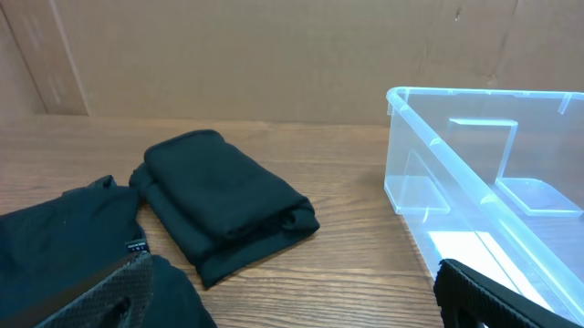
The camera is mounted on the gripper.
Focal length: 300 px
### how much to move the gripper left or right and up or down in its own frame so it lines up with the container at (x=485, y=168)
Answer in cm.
right 27.6; down 11.7

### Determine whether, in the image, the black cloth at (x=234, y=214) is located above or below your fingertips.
Above.

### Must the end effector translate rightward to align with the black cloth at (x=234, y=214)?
No.

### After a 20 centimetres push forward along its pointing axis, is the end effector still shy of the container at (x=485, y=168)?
Yes.

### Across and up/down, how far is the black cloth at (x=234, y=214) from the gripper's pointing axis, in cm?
left 5.7; down 9.7

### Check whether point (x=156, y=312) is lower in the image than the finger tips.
Yes.

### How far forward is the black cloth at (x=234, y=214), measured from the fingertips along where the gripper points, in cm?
16.6

